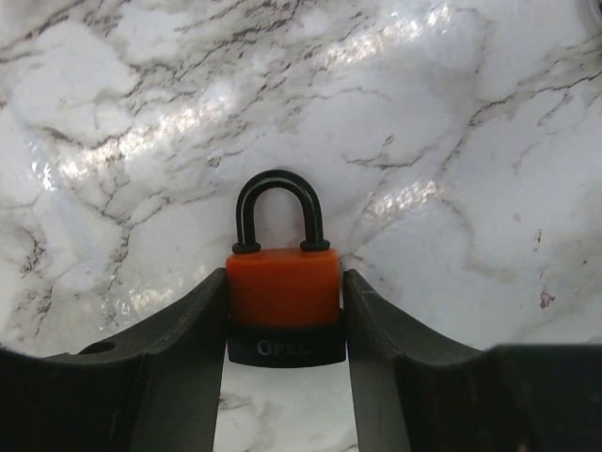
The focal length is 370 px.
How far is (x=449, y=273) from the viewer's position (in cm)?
15.8

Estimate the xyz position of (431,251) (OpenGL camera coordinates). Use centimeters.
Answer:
(5.4, -0.9, -15.5)

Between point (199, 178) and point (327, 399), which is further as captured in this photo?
point (327, 399)

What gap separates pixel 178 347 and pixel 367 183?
0.309 feet

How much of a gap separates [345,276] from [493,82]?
91mm

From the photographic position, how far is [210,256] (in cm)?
15.0

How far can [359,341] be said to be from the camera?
9.9cm

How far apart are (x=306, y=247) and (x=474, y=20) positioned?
10.2 cm

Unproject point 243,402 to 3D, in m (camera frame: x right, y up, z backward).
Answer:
(-0.028, -0.080, -0.172)

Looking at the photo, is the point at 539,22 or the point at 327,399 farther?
the point at 327,399

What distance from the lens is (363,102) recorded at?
137mm

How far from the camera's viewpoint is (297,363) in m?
0.133

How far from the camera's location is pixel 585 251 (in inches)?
6.25

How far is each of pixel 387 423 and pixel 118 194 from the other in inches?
4.88

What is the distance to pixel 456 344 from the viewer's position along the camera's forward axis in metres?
0.075

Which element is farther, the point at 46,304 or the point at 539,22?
the point at 46,304

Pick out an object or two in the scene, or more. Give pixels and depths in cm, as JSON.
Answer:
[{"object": "orange-and-black padlock", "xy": [281, 292], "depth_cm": 13.5}]

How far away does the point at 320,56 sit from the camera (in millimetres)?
131
